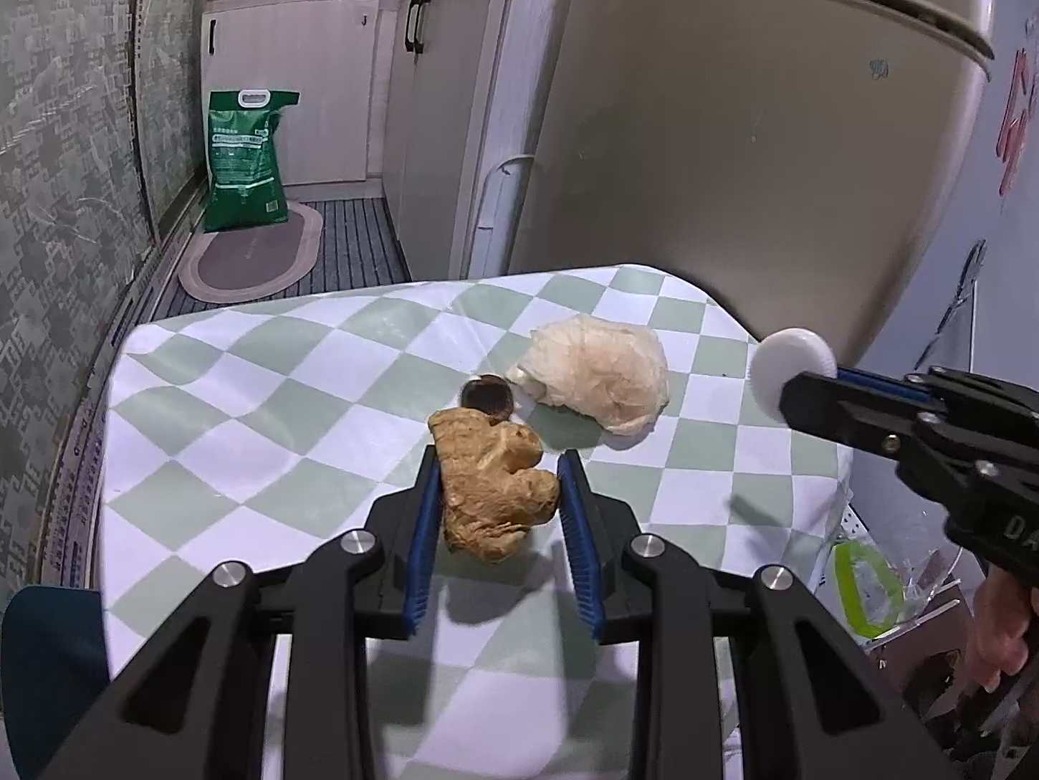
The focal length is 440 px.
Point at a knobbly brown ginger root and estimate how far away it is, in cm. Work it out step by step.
Location: (494, 489)
Edges: (444, 489), (551, 473)
Size in the image = √((551 - 444)² + (489 - 473)²) = 108 px
Real size ≈ 2.7 cm
Distance from the camera = focal length · real size / size in the image = 440 · 2.7 / 108 = 11.0 cm
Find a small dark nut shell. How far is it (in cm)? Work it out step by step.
Location: (487, 396)
Edges: (463, 385), (514, 405)
Size in the image = √((514 - 463)² + (405 - 385)²) = 55 px
Real size ≈ 2.1 cm
Distance from the camera = focal length · real size / size in the image = 440 · 2.1 / 55 = 16.8 cm
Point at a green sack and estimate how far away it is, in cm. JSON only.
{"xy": [245, 161], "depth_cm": 101.3}
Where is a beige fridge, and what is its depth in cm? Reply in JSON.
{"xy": [756, 125], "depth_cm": 20.0}
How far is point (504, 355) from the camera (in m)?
0.194
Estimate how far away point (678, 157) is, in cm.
26.9
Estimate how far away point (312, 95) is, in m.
1.053
